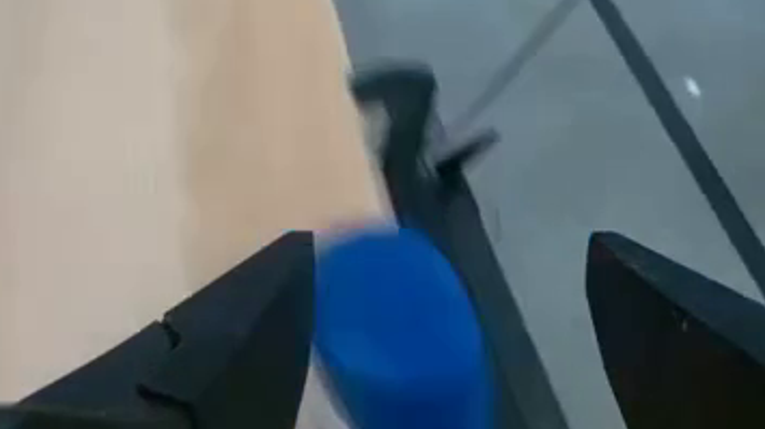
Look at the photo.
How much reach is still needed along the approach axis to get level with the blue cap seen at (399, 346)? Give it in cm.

4.0

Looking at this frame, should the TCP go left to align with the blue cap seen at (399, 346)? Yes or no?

yes

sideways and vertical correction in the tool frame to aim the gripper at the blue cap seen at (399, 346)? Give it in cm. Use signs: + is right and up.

-1.0, -4.7

